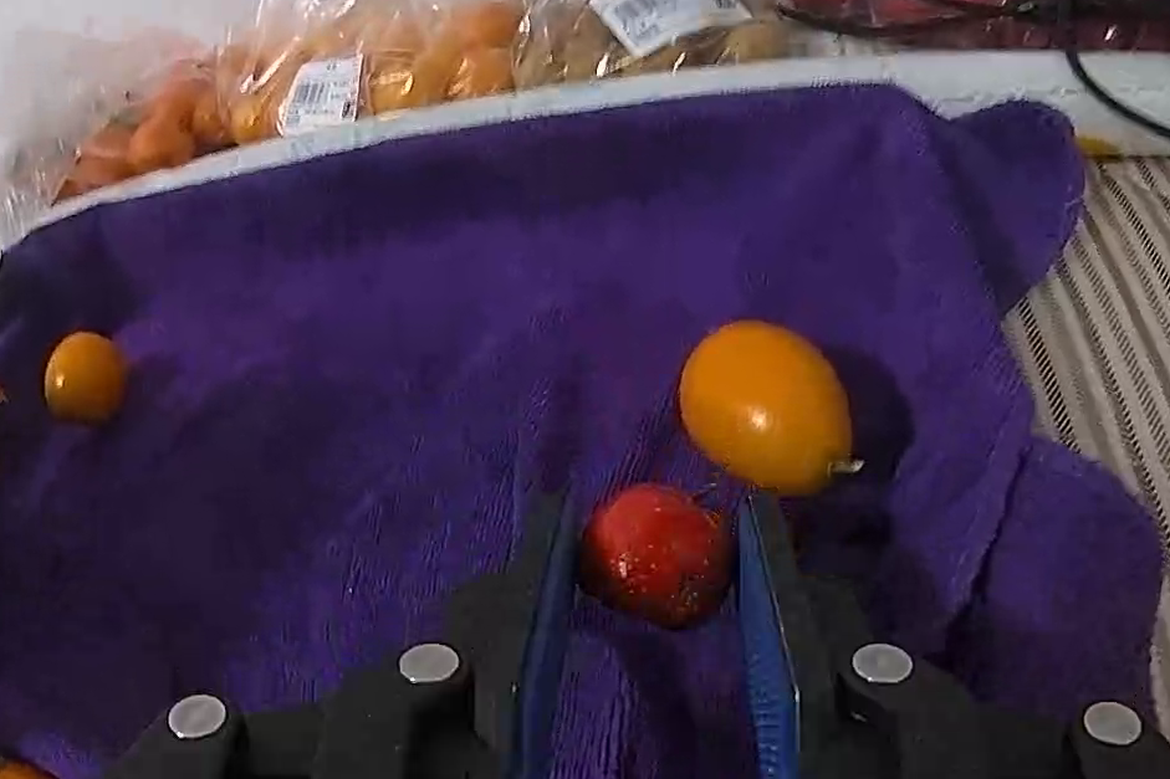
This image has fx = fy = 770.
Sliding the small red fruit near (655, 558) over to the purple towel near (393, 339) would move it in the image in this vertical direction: up.
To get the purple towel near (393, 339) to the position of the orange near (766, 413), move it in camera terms 3.8 inches to the right, 0.5 inches down and 2.9 inches back.
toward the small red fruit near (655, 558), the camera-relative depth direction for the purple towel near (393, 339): closer
